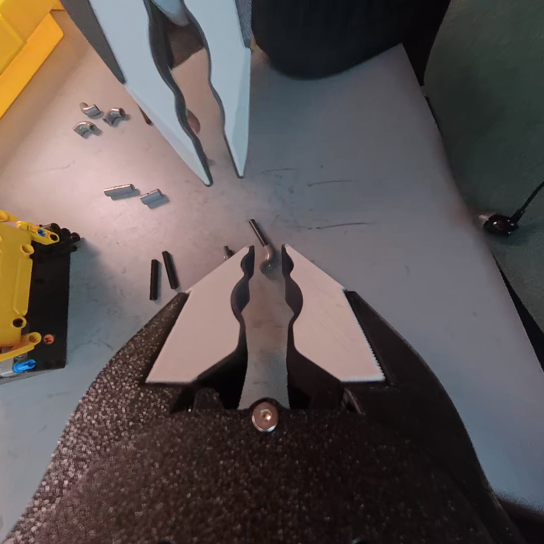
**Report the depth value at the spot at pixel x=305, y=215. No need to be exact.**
roughly 0.17 metres

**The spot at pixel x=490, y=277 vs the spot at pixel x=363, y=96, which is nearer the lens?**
the spot at pixel x=490, y=277

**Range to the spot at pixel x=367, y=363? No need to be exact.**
roughly 0.07 metres

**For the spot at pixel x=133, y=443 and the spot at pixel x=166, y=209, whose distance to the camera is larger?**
the spot at pixel x=166, y=209

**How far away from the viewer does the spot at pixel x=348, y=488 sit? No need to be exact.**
roughly 0.04 metres

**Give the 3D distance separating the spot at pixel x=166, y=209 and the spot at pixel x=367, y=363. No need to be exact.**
roughly 0.19 metres

